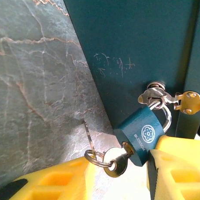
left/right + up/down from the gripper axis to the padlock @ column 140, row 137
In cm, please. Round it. right: 1 cm, then up: 1 cm
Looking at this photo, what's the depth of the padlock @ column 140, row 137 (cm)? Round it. 9 cm
